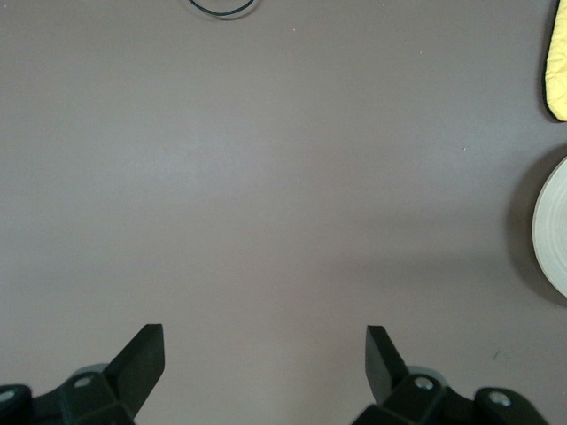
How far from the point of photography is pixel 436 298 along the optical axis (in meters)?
0.616

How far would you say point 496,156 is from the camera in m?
0.589

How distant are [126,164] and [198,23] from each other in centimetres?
28.0

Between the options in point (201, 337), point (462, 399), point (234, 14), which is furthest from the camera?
point (201, 337)

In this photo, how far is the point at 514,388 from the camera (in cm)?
62.3

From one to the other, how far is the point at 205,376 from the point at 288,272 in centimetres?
26.1

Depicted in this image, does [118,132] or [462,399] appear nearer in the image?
[462,399]

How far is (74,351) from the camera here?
0.663 m

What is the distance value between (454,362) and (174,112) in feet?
2.231

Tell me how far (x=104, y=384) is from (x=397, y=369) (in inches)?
3.68

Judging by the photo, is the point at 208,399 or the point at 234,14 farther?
the point at 208,399

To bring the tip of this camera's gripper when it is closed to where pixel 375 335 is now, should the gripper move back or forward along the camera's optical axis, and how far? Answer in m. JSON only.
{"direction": "back", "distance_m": 0.025}

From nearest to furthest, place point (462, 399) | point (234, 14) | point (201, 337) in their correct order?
point (462, 399) → point (234, 14) → point (201, 337)

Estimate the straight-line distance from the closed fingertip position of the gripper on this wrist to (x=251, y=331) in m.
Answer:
0.502

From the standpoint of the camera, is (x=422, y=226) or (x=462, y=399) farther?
(x=422, y=226)

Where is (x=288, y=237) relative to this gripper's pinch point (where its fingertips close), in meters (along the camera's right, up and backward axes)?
(0.014, 0.024, -0.454)

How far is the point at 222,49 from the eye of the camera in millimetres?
597

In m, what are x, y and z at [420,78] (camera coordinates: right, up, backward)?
(0.229, 0.236, -0.584)

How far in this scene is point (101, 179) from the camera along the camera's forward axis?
62.9 cm

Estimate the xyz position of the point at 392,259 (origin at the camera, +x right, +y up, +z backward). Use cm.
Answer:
(18.9, -7.8, -61.3)

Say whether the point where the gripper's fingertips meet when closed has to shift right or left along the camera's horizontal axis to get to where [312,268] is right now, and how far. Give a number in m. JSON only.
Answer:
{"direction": "right", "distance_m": 0.057}

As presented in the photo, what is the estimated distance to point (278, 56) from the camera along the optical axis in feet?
1.945

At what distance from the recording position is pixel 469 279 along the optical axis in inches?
24.01

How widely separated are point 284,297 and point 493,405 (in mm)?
549

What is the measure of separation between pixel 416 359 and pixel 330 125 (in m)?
0.455

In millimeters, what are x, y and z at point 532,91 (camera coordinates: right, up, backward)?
(418, 211, -577)

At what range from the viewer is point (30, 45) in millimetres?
615
